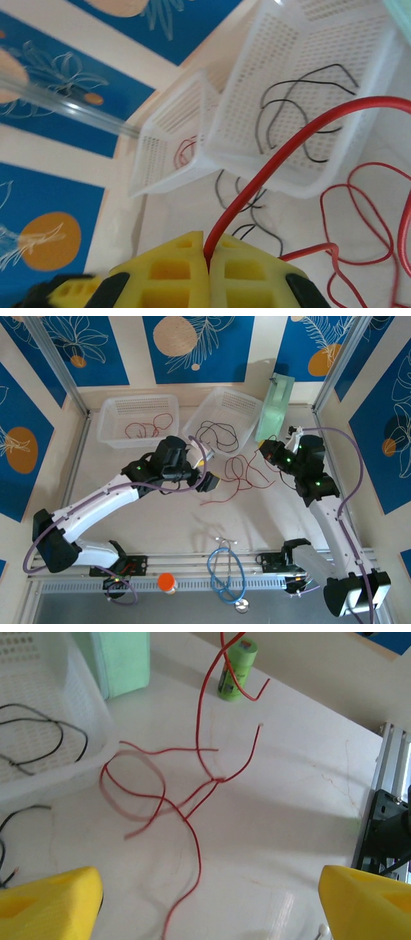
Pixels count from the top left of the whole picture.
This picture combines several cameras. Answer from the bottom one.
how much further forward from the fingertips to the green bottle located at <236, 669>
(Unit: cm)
42.6
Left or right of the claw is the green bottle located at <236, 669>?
right
